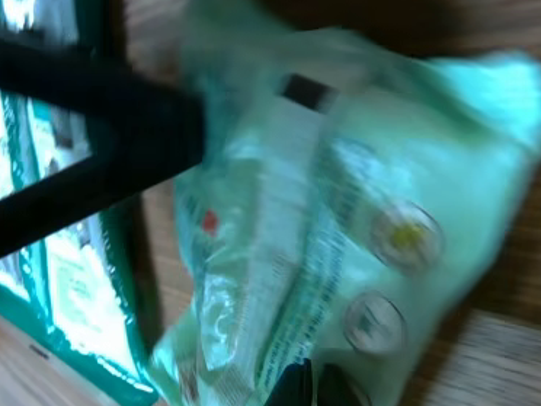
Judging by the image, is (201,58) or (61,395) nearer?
(201,58)

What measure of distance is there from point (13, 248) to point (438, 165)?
3.05 inches

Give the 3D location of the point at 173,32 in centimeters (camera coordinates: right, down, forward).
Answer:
(-2.7, -4.8, 13.7)

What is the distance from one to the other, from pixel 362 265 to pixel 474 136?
0.029 meters

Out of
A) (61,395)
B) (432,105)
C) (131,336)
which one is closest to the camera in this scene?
(432,105)

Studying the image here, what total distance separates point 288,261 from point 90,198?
39mm

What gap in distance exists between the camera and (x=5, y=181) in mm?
222

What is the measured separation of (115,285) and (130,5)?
100 millimetres

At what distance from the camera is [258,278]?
9.5 centimetres

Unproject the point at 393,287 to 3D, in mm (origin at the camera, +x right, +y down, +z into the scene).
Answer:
(22, 15, 81)

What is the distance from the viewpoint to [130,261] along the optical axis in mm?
190

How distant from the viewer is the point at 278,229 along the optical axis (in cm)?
8.9

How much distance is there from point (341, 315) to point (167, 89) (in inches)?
2.13

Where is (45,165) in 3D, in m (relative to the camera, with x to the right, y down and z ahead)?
(-0.088, -0.015, 0.194)

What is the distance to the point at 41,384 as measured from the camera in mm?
359

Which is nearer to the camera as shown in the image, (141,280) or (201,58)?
(201,58)

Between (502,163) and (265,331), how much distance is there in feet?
0.183

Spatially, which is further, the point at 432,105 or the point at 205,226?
the point at 205,226

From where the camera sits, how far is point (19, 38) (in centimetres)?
8.6

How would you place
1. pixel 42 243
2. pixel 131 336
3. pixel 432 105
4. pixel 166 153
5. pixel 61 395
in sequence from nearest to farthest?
pixel 432 105 < pixel 166 153 < pixel 131 336 < pixel 42 243 < pixel 61 395

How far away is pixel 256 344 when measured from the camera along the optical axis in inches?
3.89

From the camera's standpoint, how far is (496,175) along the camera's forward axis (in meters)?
0.071

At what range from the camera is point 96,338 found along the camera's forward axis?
0.213 metres
